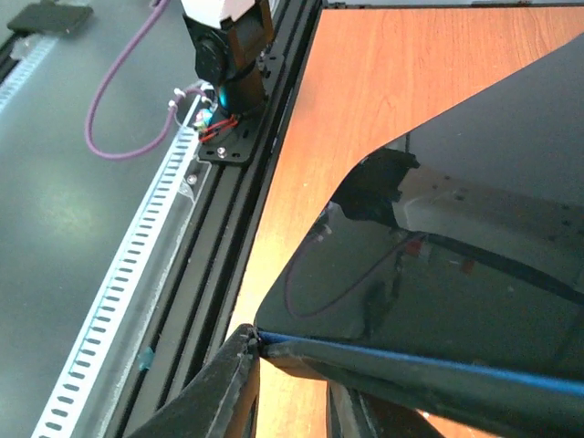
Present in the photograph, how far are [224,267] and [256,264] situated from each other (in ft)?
0.117

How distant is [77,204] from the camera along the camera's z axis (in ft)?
1.489

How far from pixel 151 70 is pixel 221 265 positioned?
0.370m

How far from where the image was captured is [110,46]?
24.26 inches

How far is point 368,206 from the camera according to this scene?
9.4cm

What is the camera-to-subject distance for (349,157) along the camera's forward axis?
1.403 ft

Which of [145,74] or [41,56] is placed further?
[41,56]

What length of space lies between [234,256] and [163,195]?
4.98 inches

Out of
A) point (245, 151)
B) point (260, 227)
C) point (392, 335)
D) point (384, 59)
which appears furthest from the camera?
point (384, 59)

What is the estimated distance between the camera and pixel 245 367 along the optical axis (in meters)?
0.076

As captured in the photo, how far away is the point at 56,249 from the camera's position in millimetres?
426

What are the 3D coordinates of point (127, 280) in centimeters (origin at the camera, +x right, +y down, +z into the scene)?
(-18.0, 6.9, 39.0)

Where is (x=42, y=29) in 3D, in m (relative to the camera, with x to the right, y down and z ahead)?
(-0.467, -0.352, 0.662)

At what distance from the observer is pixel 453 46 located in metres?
0.492

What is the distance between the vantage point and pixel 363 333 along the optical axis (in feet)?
0.215

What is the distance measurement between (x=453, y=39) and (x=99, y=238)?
1.770ft

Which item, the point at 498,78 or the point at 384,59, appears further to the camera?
the point at 384,59
